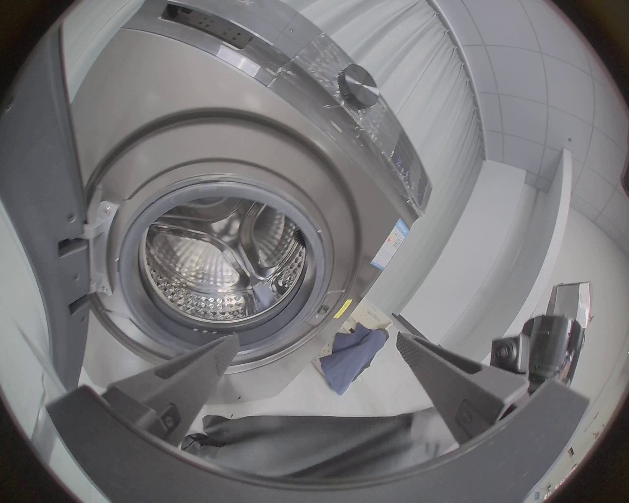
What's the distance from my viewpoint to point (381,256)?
I'd estimate 0.349 meters.

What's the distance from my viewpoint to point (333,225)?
I'd estimate 0.266 meters.

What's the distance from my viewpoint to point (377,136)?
I'd estimate 0.204 meters.

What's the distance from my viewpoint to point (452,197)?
I'd estimate 1.522 meters.

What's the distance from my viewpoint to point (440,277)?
I'd estimate 1.929 meters.

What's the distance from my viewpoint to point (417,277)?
I'd estimate 1.934 meters.

